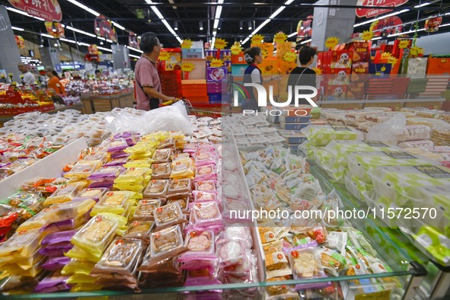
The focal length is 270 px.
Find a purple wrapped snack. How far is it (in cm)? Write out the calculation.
Location: (52, 283)
Edges: (34, 288), (68, 277)
Apparent span = sqrt((68 - 34)^2 + (288 - 277)^2) = 36 px
Real span: about 7.1 cm
Depth = focal length * real span / apparent span = 270 * 7.1 / 36 = 53.2 cm
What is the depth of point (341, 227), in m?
0.746
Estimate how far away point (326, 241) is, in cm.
69.7
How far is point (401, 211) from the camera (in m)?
0.587
